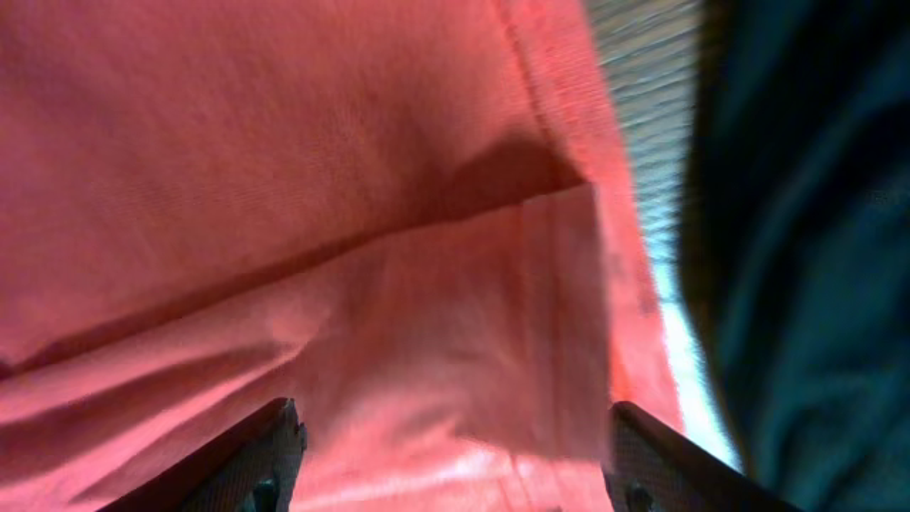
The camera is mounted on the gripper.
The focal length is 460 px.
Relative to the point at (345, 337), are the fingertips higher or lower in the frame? lower
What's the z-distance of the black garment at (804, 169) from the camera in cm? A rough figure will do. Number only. 9
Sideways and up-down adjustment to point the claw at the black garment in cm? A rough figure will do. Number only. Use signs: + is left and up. (-7, 5)
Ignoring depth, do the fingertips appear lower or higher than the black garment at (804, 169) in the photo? lower
